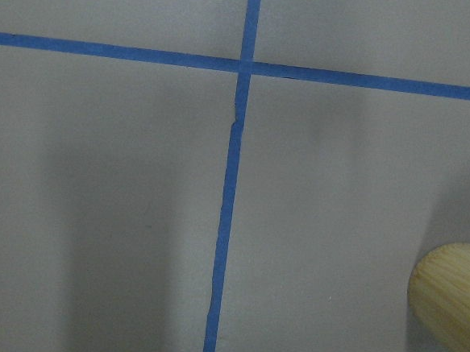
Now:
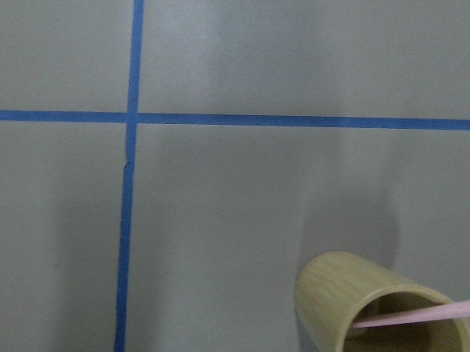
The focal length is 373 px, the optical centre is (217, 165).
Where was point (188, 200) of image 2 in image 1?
[301, 170]
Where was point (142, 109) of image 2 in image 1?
[258, 58]
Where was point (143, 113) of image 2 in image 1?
[259, 62]
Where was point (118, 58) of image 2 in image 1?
out of view
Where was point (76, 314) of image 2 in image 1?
[168, 281]
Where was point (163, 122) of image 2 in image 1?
[281, 76]
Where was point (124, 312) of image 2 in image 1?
[220, 284]
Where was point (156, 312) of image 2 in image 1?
[255, 288]
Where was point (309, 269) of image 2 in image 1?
[434, 260]
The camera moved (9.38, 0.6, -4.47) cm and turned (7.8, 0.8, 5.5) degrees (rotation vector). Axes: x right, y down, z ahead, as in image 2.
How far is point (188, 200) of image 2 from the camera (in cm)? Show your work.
In image 1: (301, 170)
Lens distortion: small
Corrected for the turn = (301, 170) rotated by (-7.8, -0.8, -5.5) degrees = (299, 213)
Disparity in x = 299 - 188 = 111 px
Pixels from centre = 299 - 217 = 82 px
Depth = (focal length * move right - pixels from centre * move ahead) / disparity = (373 * 9.38 - 82 * (-4.47)) / 111 = (3498.74 - (-366.54)) / 111 = 3865.28 / 111 = 34.8 cm
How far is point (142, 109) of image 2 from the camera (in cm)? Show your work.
In image 1: (258, 58)
Lens distortion: small
Corrected for the turn = (258, 58) rotated by (-7.8, -0.8, -5.5) degrees = (244, 108)
Disparity in x = 244 - 142 = 102 px
Pixels from centre = 244 - 217 = 27 px
Depth = (focal length * move right - pixels from centre * move ahead) / disparity = (373 * 9.38 - 27 * (-4.47)) / 102 = (3498.74 - (-120.69)) / 102 = 3619.43 / 102 = 35.5 cm
